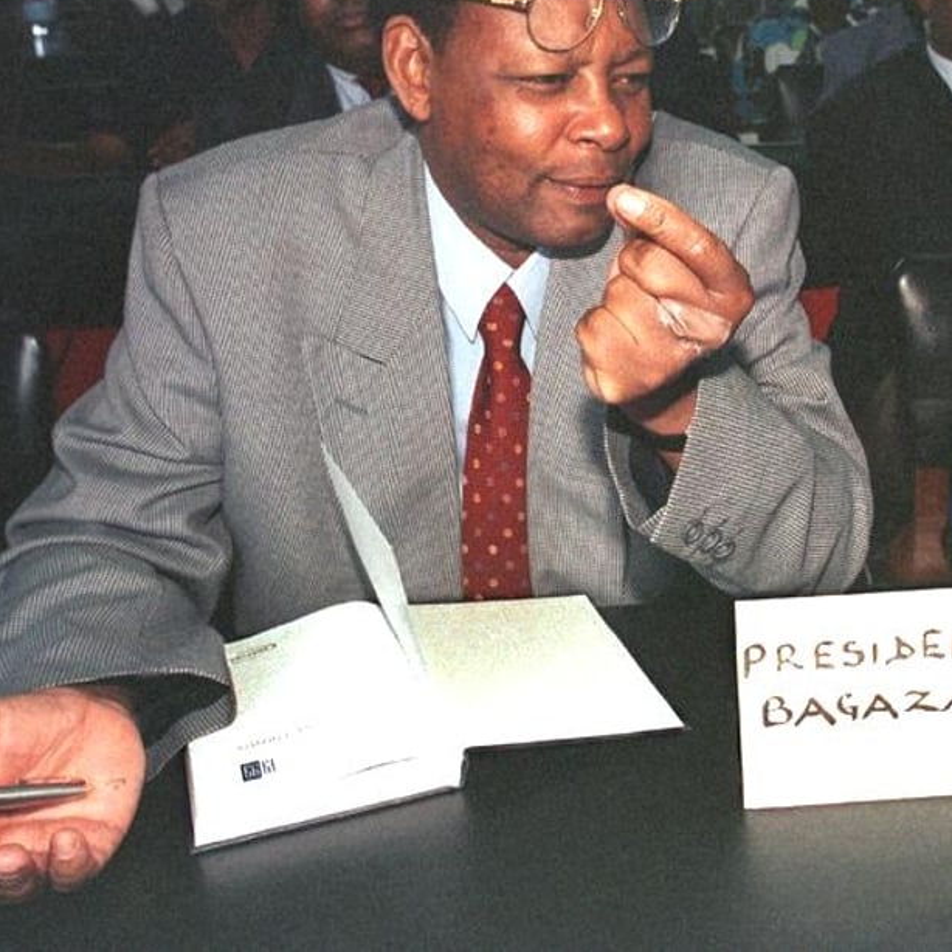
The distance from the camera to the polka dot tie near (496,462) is 2.00m.
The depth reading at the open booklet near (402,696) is 1.61m.
